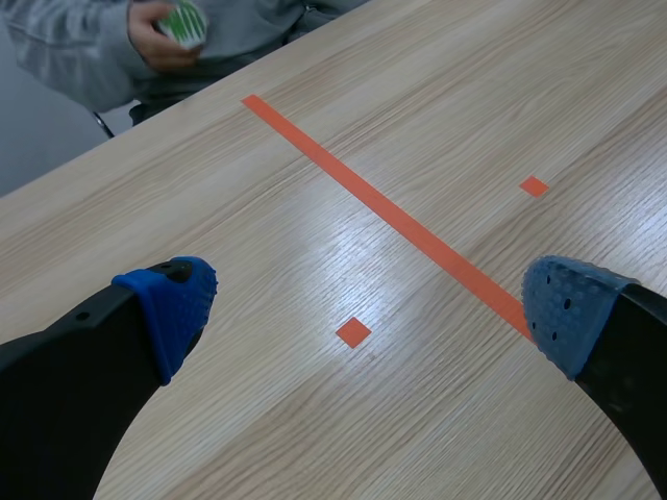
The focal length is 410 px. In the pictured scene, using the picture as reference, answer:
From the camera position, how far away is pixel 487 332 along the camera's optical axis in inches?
11.72

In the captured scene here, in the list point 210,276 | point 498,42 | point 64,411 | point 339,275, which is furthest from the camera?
point 498,42

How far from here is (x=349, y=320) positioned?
31.7 cm

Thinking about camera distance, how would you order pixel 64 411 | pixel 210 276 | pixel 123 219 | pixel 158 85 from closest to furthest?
pixel 64 411, pixel 210 276, pixel 123 219, pixel 158 85

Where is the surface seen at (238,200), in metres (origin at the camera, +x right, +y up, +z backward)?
(-0.096, 0.056, -0.398)

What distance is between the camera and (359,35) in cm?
51.9

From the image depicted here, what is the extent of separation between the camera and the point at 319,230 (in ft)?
1.20

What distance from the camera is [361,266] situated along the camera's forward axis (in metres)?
0.34

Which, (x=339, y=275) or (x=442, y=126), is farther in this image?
(x=442, y=126)

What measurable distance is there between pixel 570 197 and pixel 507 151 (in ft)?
0.24

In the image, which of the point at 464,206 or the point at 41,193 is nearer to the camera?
the point at 464,206

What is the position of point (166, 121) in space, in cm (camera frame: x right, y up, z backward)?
(-20.0, 16.0, -47.7)

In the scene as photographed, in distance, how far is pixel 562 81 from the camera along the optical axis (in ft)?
1.40

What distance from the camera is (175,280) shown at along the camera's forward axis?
0.304 feet

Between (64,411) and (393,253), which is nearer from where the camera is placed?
(64,411)

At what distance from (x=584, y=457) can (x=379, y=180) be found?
0.869 ft

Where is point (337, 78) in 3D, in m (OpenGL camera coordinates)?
(0.001, 0.210, -0.478)

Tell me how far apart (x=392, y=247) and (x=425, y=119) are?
0.16 meters

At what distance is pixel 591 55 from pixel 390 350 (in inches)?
15.77

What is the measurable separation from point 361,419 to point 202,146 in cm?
32.9

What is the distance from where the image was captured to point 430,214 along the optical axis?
360 mm

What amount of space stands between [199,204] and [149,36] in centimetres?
25.0

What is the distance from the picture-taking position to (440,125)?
0.42 m
